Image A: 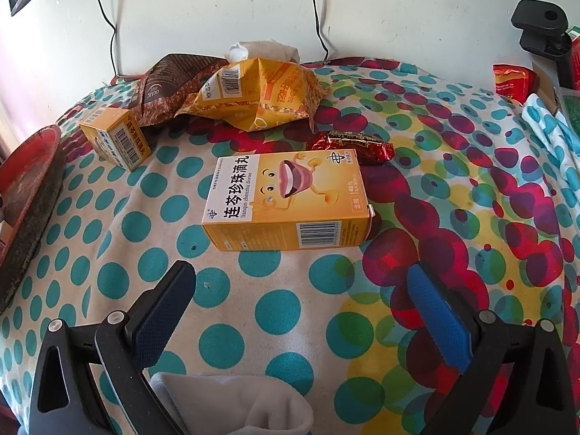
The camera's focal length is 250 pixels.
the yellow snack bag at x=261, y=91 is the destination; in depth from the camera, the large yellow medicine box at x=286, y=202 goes farther
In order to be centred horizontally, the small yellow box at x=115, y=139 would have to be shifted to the right.
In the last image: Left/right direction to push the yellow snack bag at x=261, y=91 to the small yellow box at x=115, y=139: left.
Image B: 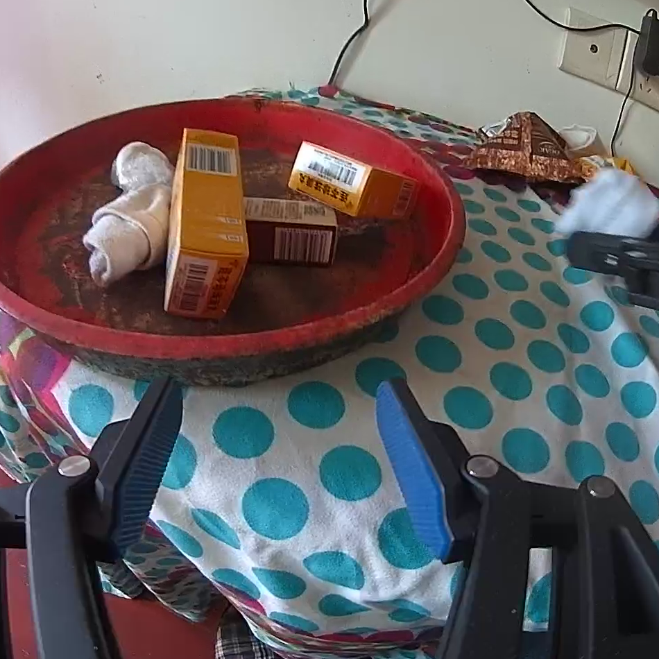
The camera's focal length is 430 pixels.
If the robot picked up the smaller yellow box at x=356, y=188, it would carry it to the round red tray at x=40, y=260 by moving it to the left in the frame.
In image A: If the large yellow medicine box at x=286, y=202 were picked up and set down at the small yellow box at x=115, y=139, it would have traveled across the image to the left.
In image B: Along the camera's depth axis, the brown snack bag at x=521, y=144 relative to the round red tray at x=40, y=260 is farther.
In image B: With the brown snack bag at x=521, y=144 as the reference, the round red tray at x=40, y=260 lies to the left in the picture.
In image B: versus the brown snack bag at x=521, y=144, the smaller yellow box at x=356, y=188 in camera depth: closer
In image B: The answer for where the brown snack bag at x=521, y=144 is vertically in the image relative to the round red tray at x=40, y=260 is up.
